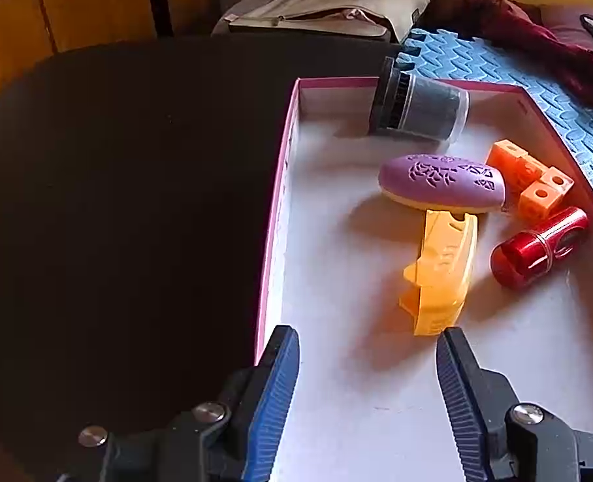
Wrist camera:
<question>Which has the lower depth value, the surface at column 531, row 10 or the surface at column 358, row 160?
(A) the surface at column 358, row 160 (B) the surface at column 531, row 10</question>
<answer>A</answer>
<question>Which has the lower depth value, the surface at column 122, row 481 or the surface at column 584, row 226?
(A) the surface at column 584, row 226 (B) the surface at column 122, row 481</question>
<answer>B</answer>
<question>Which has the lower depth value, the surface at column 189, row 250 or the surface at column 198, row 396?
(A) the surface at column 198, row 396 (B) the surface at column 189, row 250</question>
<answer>A</answer>
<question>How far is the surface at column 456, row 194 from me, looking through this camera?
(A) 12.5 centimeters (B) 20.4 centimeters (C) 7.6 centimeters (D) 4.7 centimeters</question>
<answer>B</answer>
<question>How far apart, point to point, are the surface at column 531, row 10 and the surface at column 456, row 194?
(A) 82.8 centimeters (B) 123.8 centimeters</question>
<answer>A</answer>
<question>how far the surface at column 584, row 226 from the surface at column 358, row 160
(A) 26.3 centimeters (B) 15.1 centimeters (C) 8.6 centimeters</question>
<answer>B</answer>
